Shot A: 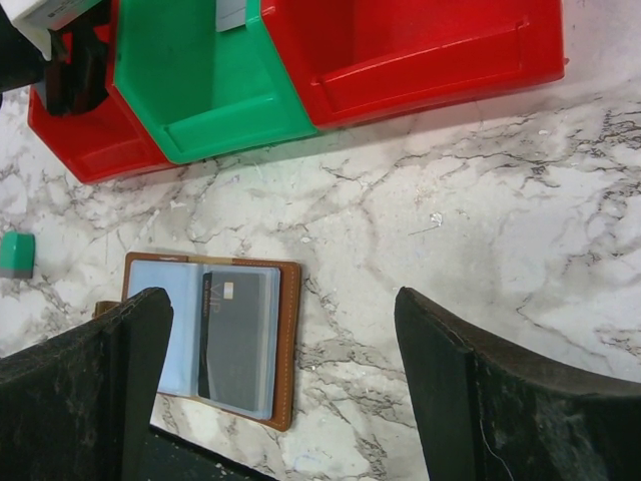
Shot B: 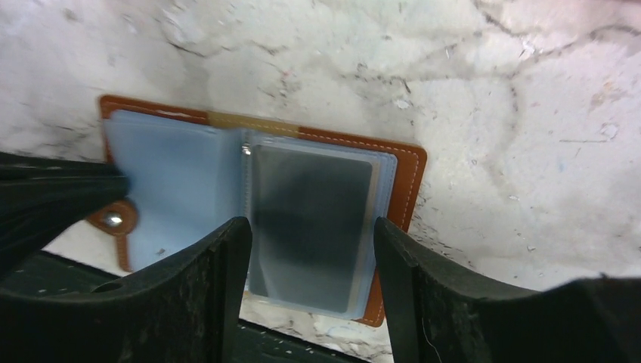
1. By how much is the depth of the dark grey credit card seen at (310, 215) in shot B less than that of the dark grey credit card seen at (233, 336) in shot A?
123 millimetres
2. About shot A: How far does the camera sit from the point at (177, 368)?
Approx. 301 millimetres
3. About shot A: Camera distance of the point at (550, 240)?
Approx. 203 millimetres
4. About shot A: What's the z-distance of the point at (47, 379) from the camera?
Approx. 75 millimetres
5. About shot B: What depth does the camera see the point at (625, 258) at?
Approx. 149 millimetres
